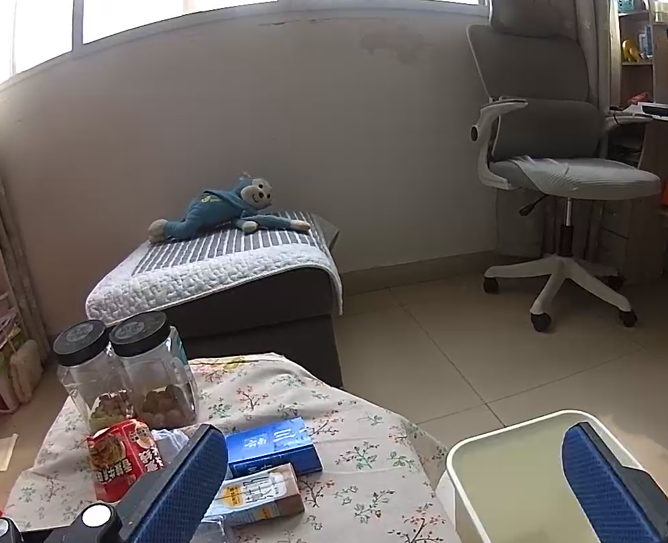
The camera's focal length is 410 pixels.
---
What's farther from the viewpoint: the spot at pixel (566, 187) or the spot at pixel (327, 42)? The spot at pixel (327, 42)
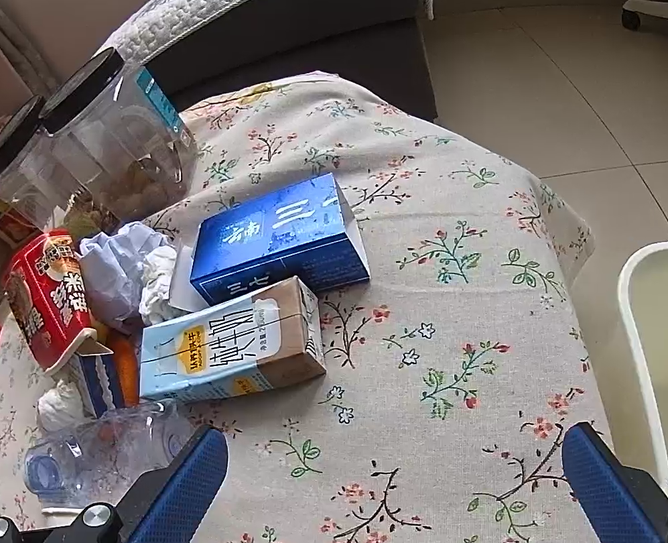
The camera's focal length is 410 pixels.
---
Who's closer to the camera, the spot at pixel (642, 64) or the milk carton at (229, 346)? The milk carton at (229, 346)
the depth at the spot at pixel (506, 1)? About 951 mm
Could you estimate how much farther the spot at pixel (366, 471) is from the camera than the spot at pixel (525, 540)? About 47 mm
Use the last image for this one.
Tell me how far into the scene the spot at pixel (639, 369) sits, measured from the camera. About 163 mm
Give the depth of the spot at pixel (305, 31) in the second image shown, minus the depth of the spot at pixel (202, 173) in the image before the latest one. -813 mm
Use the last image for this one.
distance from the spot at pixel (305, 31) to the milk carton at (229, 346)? About 479 mm
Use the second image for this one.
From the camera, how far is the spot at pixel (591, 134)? About 597 mm
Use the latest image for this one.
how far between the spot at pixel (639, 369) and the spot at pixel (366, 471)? About 151 mm
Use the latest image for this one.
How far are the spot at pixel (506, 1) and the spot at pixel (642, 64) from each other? About 468 mm
